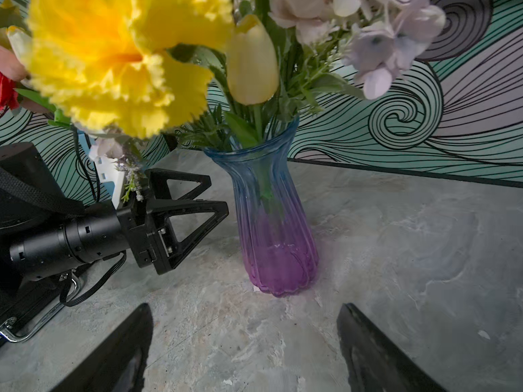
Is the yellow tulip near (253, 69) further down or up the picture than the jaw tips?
up
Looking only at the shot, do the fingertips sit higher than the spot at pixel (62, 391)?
yes
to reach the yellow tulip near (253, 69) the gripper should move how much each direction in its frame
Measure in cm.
right 0.5 centimetres / up 8.6 centimetres / forward 8.9 centimetres
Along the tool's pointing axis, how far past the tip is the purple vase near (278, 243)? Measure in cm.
about 15.0 centimetres
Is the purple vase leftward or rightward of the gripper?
right
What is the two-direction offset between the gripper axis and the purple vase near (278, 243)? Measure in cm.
right 4.1 centimetres / down 8.7 centimetres
